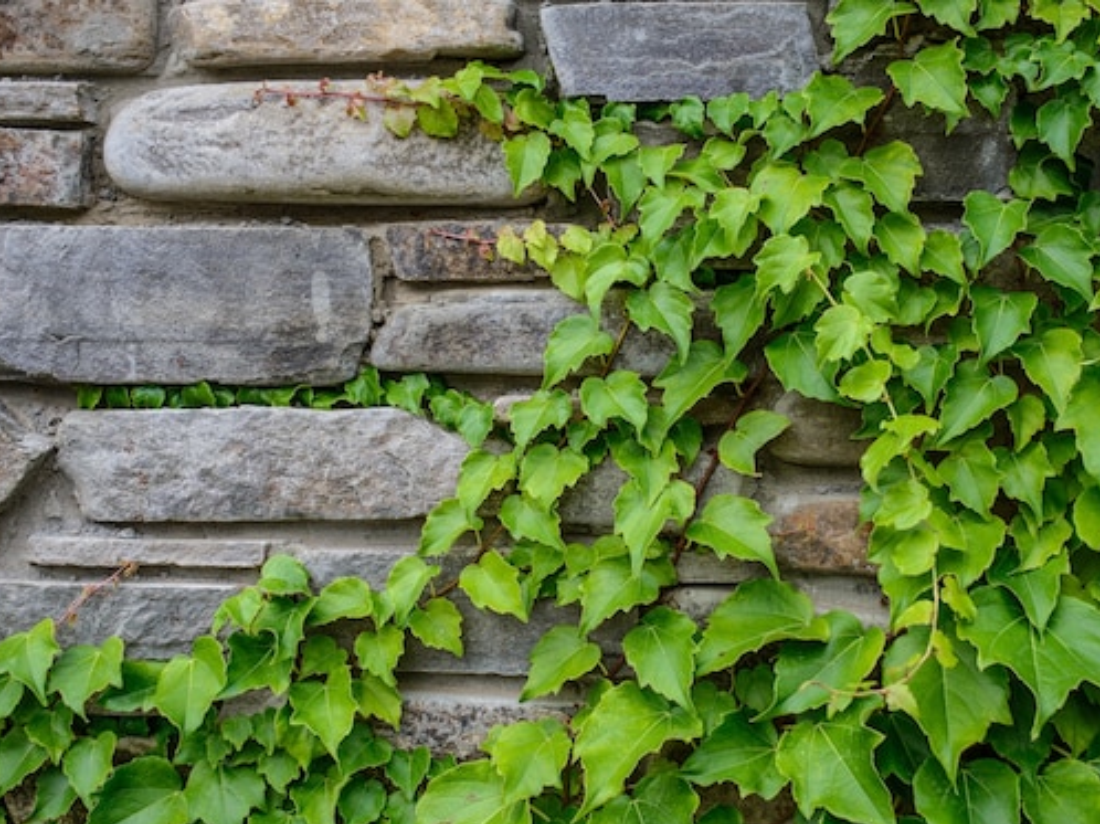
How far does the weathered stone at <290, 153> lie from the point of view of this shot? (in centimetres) Relative to the camera, the weathered stone at <290, 153> sits at a depth of 108.8cm.
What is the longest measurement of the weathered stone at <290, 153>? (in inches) Lengthwise, the weathered stone at <290, 153> comes in at around 13.9in.
